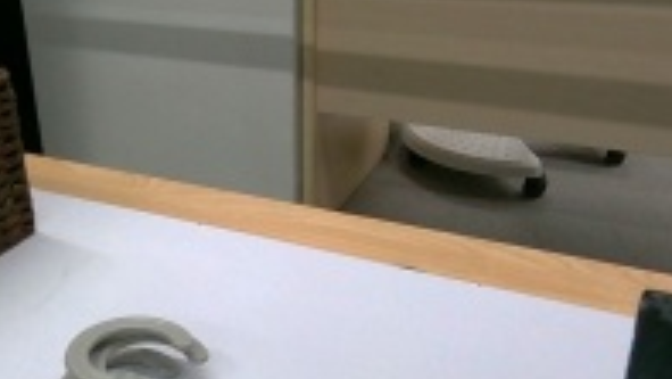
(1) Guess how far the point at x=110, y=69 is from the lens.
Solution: 1712mm
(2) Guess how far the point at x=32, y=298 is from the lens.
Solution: 441mm
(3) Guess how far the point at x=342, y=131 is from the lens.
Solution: 1830mm
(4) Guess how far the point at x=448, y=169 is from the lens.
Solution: 2132mm
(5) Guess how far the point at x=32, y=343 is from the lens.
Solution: 399mm
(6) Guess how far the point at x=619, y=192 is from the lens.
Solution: 2016mm
